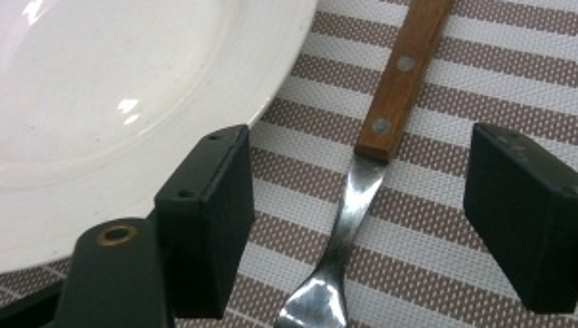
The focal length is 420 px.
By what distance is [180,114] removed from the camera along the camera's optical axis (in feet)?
0.471

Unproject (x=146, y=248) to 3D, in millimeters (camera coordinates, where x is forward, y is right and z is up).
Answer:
(70, -23, -14)

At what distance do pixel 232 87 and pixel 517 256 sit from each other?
9.7 centimetres

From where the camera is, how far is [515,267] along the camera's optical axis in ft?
0.265

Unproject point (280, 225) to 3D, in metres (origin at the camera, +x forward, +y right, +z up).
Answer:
(0.149, -0.003, -0.022)

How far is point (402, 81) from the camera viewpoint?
0.470 feet

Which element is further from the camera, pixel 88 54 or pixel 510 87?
pixel 88 54

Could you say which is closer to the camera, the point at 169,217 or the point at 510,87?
the point at 169,217

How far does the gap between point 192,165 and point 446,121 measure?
100 mm

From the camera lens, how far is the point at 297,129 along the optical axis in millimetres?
162

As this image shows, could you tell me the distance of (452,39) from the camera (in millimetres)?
160

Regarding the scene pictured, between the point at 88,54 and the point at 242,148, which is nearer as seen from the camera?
the point at 242,148

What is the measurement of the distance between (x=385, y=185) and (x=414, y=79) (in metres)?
0.038

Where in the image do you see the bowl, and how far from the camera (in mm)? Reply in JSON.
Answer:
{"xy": [69, 60], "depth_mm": 194}

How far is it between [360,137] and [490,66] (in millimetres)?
61

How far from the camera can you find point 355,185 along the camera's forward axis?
0.460 ft

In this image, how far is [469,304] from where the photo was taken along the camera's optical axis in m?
0.123

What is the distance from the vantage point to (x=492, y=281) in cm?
12.4

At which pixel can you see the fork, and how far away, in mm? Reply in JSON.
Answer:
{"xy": [360, 194], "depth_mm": 139}
